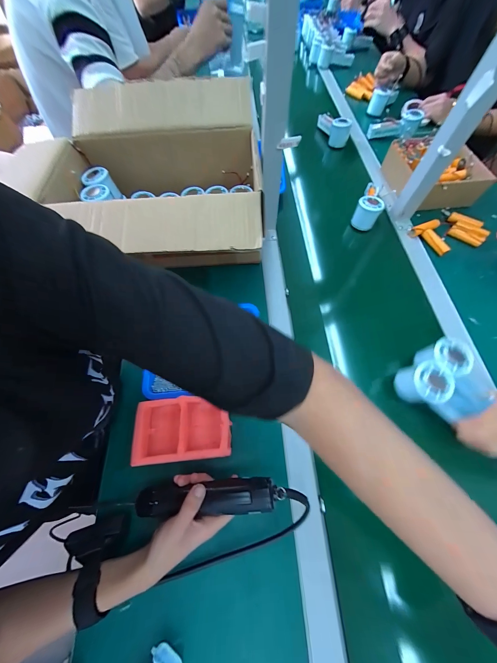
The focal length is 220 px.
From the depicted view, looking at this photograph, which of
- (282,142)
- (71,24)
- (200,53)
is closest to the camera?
(282,142)

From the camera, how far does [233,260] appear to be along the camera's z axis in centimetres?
51.5

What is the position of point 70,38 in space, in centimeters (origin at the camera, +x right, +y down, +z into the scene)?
(-38.8, -63.8, 48.3)

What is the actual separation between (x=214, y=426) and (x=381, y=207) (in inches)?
23.62

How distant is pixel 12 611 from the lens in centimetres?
25.3

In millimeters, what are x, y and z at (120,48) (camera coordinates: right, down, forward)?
(-498, -1100, 862)

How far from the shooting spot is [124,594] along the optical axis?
0.854ft

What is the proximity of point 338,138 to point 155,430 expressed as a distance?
97.7 cm

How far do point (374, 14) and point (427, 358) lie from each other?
1.566 m

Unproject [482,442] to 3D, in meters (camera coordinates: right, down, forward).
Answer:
(0.336, 0.159, 0.319)

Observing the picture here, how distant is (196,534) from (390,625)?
1.060 metres

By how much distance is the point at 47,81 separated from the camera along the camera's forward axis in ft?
1.909

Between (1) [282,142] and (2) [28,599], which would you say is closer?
(2) [28,599]

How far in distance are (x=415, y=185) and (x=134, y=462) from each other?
775 millimetres

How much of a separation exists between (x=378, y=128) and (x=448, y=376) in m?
0.836

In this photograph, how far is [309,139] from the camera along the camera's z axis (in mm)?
742

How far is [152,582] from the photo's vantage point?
268mm

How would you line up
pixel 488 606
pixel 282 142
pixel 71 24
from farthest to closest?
pixel 71 24 > pixel 282 142 > pixel 488 606

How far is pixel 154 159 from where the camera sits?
527 millimetres

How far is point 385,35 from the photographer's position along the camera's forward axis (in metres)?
1.035

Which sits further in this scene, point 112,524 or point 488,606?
point 112,524

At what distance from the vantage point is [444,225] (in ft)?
1.793

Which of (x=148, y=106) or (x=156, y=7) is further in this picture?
(x=156, y=7)
